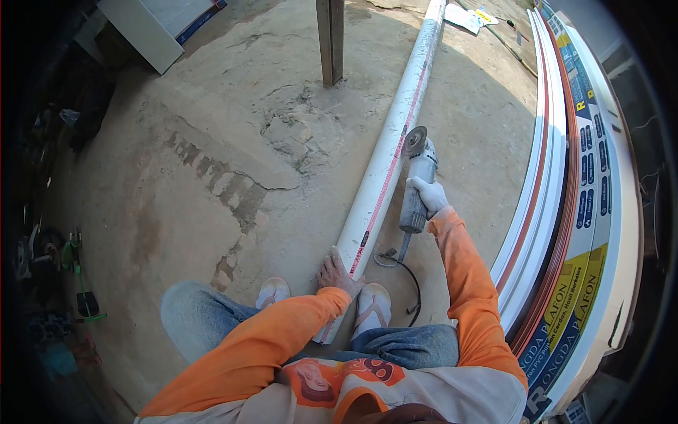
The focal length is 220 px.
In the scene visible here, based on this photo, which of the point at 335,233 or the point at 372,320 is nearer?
the point at 372,320

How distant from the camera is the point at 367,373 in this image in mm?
208

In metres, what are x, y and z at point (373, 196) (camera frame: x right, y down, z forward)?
(0.075, -0.051, 0.521)

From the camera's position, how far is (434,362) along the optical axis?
199 mm

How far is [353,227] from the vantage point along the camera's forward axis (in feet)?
1.706

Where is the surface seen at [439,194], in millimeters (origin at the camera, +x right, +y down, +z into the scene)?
(201, -49, 419)

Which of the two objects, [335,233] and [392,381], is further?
[335,233]

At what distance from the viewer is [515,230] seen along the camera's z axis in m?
0.585

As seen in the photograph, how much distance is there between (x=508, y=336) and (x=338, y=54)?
42.77 inches

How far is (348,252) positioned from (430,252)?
0.262m

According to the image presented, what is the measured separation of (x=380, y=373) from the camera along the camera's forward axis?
0.719 feet

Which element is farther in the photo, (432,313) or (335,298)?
(432,313)

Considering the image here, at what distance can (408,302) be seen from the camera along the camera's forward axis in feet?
1.897

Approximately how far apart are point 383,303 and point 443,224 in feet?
0.954

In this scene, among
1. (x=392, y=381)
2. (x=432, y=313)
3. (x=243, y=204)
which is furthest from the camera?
(x=243, y=204)

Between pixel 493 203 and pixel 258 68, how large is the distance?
1011mm

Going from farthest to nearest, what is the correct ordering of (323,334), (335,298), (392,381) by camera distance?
(323,334), (335,298), (392,381)

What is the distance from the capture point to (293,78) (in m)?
0.658

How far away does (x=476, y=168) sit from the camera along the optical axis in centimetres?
61.6

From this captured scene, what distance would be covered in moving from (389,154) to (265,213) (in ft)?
1.294

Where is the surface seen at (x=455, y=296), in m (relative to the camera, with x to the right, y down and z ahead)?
(0.215, 0.150, 0.354)

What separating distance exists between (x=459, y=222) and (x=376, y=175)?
235 mm

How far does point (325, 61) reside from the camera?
52.4cm
